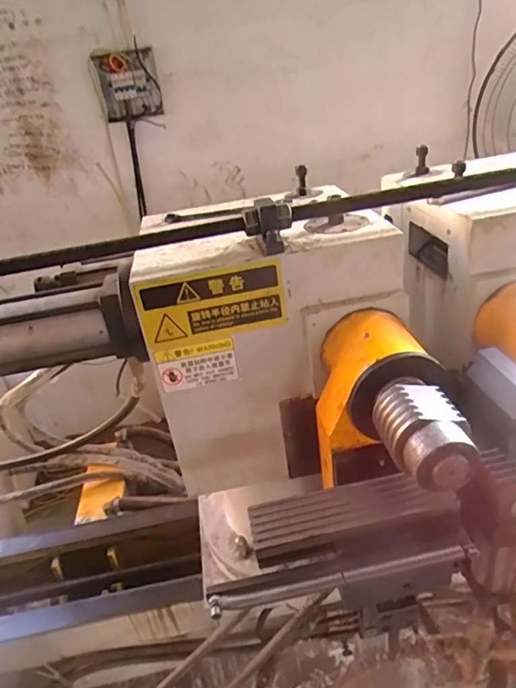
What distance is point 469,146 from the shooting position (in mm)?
1848

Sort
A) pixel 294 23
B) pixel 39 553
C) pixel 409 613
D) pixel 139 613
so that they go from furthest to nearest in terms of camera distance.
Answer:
pixel 294 23
pixel 39 553
pixel 139 613
pixel 409 613

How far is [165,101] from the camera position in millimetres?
1651

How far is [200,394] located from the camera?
2.441 feet

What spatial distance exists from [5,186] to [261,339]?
55.03 inches

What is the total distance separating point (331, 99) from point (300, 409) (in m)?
1.399

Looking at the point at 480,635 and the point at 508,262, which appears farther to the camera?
the point at 480,635

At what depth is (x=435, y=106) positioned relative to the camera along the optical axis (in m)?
1.771

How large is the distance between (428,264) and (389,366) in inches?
15.96

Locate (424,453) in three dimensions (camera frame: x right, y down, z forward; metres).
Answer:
(0.166, 0.109, 0.491)

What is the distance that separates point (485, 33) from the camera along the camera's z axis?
1708 millimetres

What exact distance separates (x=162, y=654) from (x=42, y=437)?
30.87 inches

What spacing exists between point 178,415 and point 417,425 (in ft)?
1.234

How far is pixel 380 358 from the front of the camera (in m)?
0.587

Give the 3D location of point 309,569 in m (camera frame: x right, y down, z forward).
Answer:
(0.058, 0.254, 0.555)

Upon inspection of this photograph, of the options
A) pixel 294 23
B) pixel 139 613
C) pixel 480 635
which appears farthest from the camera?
pixel 294 23

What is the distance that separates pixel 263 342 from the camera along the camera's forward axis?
0.715 metres

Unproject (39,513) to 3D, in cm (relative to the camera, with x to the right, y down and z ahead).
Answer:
(-94.2, 73.0, 212.4)

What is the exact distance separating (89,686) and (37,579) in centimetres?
26.6

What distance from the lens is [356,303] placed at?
69.6 cm

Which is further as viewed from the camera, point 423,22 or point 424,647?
point 423,22

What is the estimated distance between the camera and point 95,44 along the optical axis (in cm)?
148.7

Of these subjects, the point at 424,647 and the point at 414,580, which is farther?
the point at 424,647
